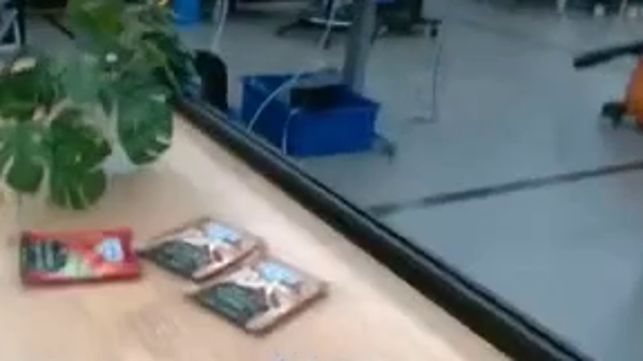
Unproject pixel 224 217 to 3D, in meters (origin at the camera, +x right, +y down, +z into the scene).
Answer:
(-0.074, 0.028, 0.543)

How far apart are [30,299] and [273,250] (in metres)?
0.169

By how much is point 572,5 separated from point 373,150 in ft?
9.471

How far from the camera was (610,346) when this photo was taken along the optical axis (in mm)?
2008

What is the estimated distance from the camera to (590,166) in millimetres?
3339

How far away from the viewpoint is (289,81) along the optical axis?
3188 millimetres

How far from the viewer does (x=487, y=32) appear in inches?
218.43

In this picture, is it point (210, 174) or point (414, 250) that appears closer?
point (414, 250)

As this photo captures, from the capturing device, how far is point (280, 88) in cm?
312.2

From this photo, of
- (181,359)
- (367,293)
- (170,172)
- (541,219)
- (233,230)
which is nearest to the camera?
(181,359)

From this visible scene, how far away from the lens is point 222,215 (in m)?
0.547

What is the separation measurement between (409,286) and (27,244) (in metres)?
0.255

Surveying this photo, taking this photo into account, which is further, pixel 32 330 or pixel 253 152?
pixel 253 152

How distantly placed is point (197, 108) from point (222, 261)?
0.279 meters

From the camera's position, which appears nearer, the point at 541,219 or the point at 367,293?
the point at 367,293

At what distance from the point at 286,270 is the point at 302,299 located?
3.4 cm

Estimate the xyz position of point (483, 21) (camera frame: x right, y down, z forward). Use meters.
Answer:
(1.169, -1.154, 5.632)

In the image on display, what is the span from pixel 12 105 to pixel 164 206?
0.134 metres

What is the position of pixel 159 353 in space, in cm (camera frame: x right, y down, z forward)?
(-8.8, 9.4, 38.0)

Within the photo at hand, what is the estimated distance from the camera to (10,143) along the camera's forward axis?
492 millimetres

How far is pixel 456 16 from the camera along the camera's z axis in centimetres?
555.1

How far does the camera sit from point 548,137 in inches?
142.88

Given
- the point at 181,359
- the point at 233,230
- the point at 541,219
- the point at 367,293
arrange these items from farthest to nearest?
the point at 541,219 > the point at 233,230 > the point at 367,293 > the point at 181,359
